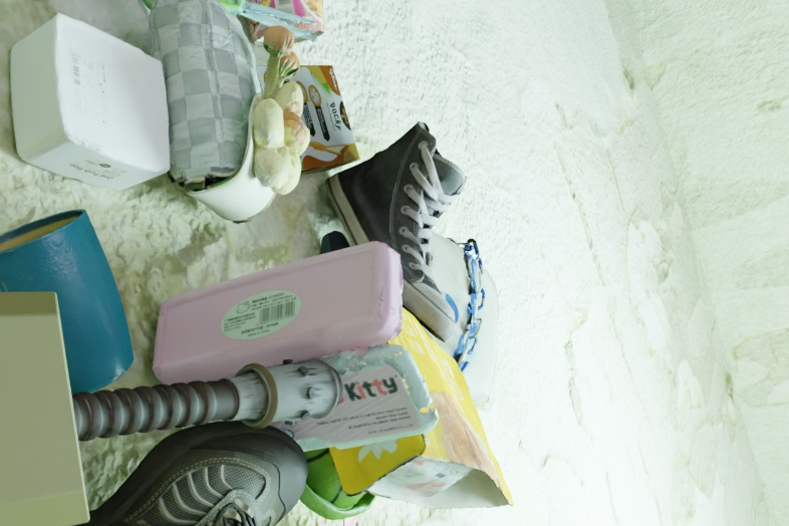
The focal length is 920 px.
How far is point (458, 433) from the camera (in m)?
0.740
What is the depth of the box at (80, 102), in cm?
66.6
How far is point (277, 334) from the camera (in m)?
0.626
